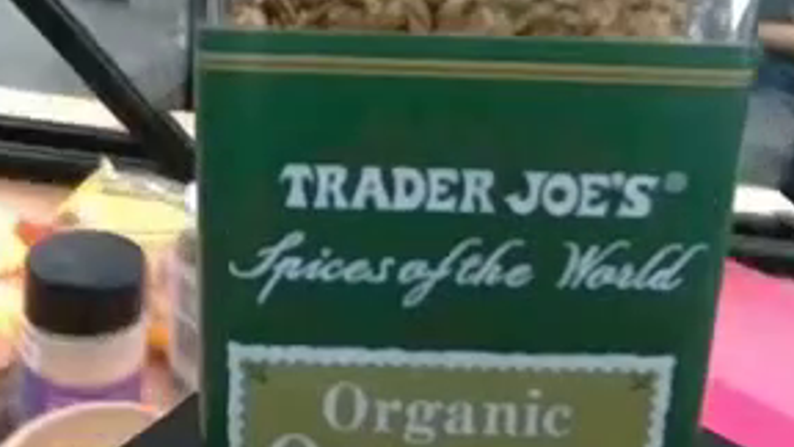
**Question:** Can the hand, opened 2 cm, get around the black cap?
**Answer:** nope

